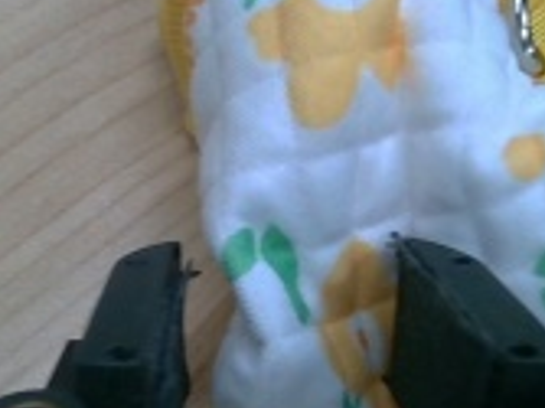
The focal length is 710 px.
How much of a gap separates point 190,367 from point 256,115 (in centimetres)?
4.4

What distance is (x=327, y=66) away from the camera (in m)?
0.109

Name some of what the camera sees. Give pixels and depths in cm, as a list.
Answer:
- cloth [510, 272]: 8.8 cm

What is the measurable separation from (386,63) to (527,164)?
0.025m

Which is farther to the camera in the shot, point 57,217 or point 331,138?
point 57,217

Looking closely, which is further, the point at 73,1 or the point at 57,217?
the point at 73,1

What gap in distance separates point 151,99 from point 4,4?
0.134 feet

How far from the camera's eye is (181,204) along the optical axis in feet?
0.465

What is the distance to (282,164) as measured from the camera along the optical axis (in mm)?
92

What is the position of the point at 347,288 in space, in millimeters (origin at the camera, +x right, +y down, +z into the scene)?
(10, 11, 92)

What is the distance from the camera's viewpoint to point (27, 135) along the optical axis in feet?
0.466

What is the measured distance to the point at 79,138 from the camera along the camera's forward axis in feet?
0.474

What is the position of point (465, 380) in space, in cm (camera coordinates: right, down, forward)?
(2.0, 1.9, 7.5)

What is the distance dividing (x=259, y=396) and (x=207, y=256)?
2.14 inches

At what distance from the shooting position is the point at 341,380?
8.7 centimetres

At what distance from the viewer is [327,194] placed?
0.299 ft

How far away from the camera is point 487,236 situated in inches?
3.50

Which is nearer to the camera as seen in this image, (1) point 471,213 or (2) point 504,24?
(1) point 471,213
